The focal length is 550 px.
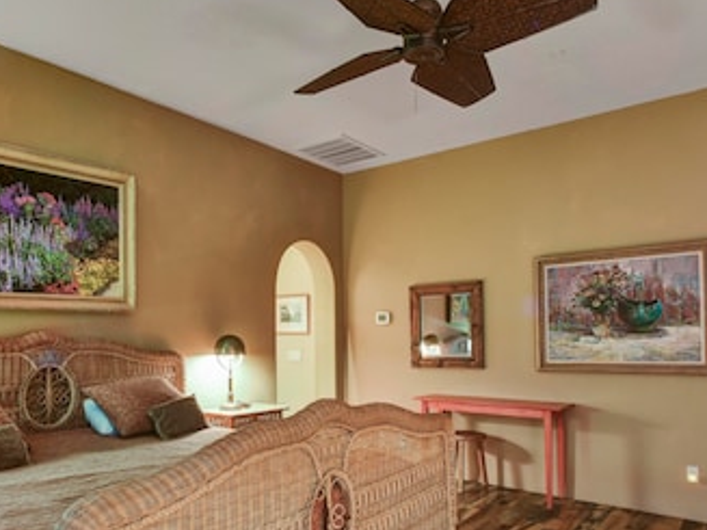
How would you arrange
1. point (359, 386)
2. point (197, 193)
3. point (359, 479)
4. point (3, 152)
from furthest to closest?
1. point (359, 386)
2. point (197, 193)
3. point (3, 152)
4. point (359, 479)

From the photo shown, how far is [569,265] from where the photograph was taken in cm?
472

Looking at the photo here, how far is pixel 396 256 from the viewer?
568 centimetres

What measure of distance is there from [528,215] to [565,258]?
50cm

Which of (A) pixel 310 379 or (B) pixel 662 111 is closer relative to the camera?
(B) pixel 662 111

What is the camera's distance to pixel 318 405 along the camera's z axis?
2.00 metres

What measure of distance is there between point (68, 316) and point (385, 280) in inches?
125

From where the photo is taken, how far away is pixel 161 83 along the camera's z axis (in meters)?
3.86

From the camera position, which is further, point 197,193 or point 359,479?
point 197,193

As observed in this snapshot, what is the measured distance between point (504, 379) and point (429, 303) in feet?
3.26

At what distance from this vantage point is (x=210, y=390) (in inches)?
170

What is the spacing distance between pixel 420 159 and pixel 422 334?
169 cm

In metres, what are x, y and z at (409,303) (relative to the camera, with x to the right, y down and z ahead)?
(0.52, 0.42, 5.53)

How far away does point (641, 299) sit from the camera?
4415 mm

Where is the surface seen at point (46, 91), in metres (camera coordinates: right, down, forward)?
(-1.96, -1.07, 3.49)

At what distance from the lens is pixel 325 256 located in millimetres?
5794

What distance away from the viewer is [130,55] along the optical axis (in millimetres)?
3470

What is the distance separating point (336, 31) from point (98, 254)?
204 cm

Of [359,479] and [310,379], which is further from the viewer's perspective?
[310,379]

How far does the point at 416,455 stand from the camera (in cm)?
257

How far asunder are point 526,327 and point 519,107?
1768 mm

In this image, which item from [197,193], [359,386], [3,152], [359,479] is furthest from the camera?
[359,386]

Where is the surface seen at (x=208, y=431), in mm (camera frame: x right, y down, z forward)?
(-943, 1077, 3373)
